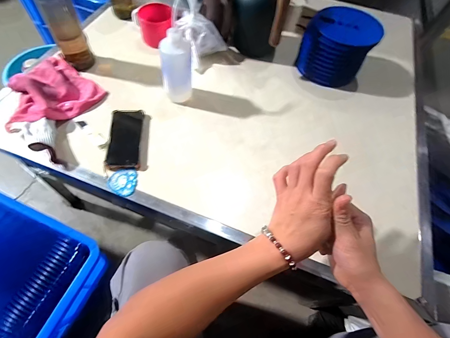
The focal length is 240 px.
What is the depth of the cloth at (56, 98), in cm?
58.1
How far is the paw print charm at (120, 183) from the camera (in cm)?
50.5
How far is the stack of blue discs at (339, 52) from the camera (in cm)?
66.1
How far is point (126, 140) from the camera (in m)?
0.542
